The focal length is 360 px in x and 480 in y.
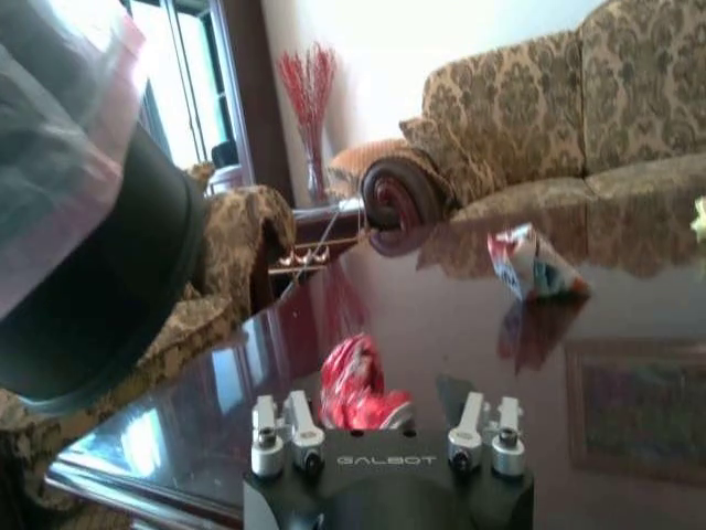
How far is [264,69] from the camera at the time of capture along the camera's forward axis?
99.82 inches

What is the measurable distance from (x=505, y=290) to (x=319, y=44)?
234.2 cm

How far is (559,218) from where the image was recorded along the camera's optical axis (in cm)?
74.2

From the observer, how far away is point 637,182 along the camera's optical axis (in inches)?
44.30

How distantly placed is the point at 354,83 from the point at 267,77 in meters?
0.662

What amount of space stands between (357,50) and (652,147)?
5.395ft

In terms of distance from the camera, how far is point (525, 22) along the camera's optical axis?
1901 millimetres

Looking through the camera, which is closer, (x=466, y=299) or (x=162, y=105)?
(x=466, y=299)

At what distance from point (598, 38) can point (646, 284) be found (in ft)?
5.270

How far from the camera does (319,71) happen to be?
2.396 m

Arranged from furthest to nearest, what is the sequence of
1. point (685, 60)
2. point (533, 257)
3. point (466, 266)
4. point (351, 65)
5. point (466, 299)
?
point (351, 65)
point (685, 60)
point (466, 266)
point (466, 299)
point (533, 257)

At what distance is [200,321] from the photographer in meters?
0.947

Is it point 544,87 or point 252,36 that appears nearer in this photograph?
point 544,87

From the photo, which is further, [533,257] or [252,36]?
[252,36]

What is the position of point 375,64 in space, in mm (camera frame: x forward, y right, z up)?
(2297, 117, 992)

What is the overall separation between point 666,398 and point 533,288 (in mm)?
183

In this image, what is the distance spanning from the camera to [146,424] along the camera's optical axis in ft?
1.200

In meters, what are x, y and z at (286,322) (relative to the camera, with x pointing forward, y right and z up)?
(0.541, -0.107, -0.059)

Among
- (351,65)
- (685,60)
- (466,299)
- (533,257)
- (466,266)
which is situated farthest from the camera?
(351,65)

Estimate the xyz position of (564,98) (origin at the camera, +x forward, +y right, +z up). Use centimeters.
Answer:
(162.6, 94.4, 58.8)

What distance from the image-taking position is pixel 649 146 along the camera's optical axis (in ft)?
4.855

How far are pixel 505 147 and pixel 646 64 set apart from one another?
0.581 metres

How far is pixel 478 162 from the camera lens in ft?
5.064
